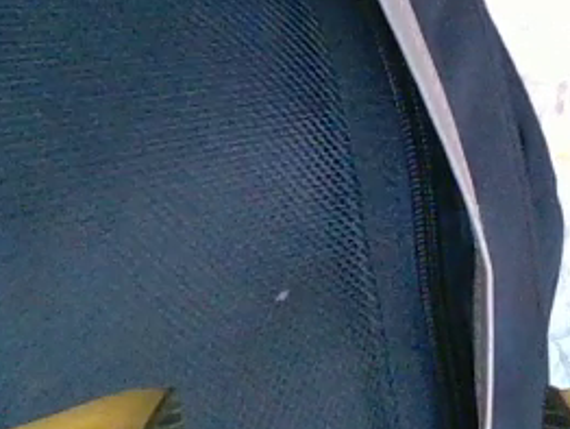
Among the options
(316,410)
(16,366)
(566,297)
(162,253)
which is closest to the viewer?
(16,366)

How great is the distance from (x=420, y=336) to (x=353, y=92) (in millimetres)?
69

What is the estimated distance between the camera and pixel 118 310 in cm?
17.7

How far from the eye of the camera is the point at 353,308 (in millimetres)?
218

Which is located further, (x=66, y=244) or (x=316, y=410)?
(x=316, y=410)

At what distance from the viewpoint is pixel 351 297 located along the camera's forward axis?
218 millimetres

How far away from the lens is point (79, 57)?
0.178 m

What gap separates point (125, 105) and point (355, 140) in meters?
0.065

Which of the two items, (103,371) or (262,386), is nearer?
(103,371)

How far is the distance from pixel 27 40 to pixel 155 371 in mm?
72

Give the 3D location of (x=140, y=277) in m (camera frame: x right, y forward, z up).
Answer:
(-0.030, 0.181, -0.013)

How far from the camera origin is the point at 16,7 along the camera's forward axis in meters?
0.170

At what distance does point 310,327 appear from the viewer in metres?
0.209

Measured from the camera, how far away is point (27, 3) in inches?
6.73

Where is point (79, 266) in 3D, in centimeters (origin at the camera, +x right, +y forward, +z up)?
(-4.0, 17.3, -1.0)

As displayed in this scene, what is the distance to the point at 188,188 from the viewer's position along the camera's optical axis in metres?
0.191

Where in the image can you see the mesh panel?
(125, 162)

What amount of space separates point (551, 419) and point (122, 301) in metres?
0.105
